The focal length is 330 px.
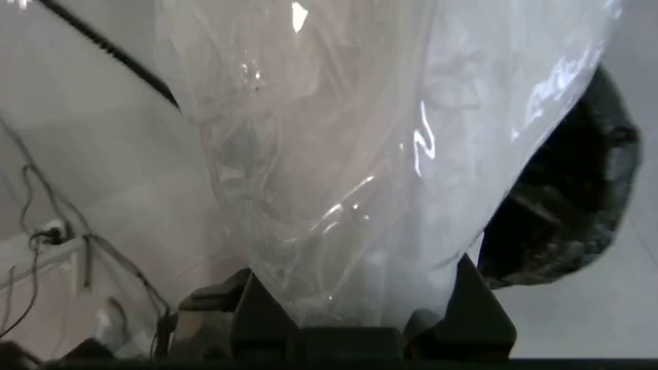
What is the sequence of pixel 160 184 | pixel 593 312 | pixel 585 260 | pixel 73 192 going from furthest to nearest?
pixel 73 192 → pixel 160 184 → pixel 593 312 → pixel 585 260

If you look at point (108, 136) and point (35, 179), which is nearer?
point (108, 136)

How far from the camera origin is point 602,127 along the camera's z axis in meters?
0.257

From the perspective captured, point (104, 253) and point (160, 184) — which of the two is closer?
point (160, 184)

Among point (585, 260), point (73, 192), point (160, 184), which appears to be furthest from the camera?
point (73, 192)

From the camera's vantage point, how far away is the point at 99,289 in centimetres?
141.5

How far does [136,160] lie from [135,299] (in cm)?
63.3

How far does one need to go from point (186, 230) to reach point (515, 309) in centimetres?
84.0

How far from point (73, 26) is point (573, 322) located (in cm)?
136.7

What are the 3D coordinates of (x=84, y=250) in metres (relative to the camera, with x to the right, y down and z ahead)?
(-0.988, 0.258, 1.319)

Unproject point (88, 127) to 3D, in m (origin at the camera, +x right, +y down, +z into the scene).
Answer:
(-0.763, -0.186, 1.036)

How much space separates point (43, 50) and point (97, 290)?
98.4cm

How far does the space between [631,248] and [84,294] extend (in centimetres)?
191.9

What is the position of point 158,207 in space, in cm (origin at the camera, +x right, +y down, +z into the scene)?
(-51.2, 6.2, 99.0)

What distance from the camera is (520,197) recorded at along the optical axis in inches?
12.73

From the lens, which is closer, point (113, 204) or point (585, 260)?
point (585, 260)

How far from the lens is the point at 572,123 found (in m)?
0.273

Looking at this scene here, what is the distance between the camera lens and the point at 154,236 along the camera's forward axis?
3.468ft

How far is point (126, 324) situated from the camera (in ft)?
4.588

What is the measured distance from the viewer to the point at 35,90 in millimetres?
1097

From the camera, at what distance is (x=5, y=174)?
1427mm

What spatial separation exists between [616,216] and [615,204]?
0.038 ft

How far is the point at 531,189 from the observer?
1.038ft
